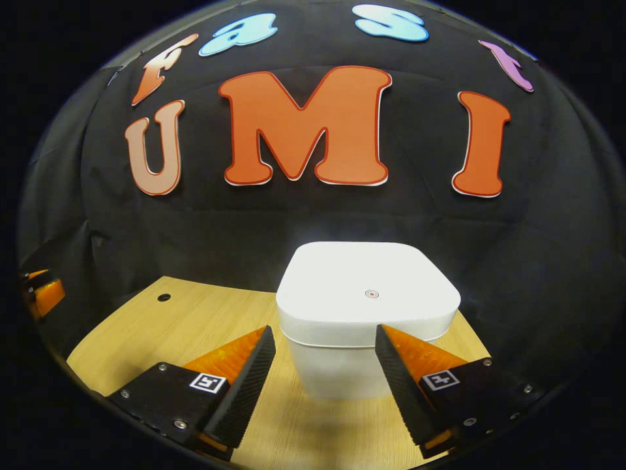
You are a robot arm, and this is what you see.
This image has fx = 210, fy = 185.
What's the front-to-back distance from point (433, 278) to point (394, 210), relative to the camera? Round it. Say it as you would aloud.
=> twenty-one centimetres
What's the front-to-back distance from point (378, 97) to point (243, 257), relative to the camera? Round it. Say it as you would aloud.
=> twenty-six centimetres
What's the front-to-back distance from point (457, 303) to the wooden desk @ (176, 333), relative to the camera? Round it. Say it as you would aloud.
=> twenty-four centimetres
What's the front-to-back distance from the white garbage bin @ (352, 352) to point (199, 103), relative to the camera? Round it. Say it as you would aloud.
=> fifteen centimetres
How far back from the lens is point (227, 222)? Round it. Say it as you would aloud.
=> fifty centimetres
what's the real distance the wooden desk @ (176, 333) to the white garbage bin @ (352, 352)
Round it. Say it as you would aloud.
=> fifty centimetres
